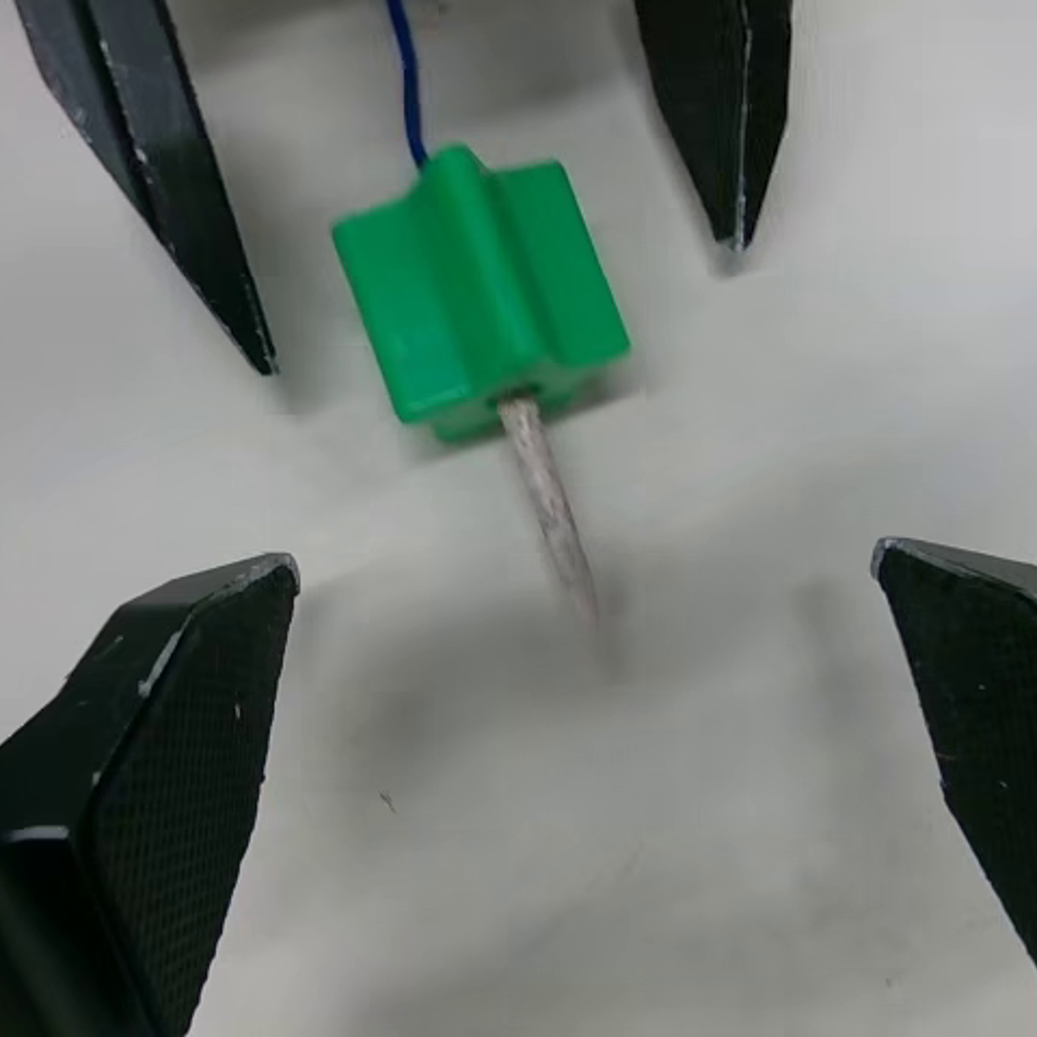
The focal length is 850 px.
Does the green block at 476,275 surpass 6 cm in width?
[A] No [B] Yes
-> [A] No
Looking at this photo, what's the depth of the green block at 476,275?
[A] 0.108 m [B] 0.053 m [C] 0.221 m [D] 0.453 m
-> [A] 0.108 m
